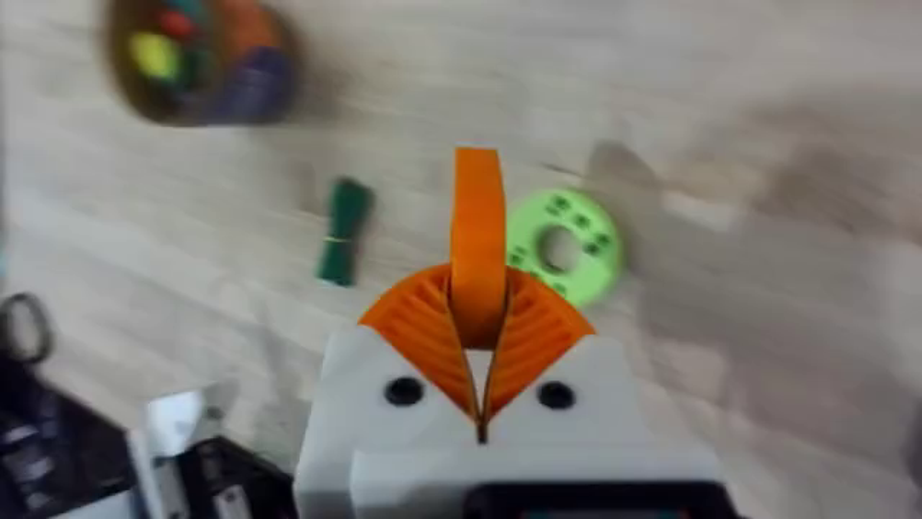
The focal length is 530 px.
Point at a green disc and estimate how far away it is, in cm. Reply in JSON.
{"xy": [558, 208], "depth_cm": 39.4}
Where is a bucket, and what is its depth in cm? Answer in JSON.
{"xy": [232, 85], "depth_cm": 44.2}
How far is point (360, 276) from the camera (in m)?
0.502
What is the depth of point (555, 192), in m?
0.392
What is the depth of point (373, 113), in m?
0.472
